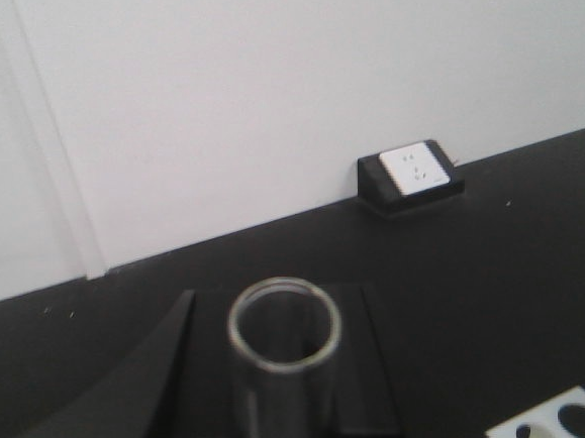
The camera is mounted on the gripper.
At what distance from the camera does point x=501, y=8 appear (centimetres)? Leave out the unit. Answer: 80.9
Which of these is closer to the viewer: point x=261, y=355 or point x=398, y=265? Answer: point x=261, y=355
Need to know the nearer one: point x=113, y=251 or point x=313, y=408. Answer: point x=313, y=408
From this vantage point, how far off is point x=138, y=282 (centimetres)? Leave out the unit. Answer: 68.5
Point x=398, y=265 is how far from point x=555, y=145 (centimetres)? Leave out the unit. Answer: 48.3
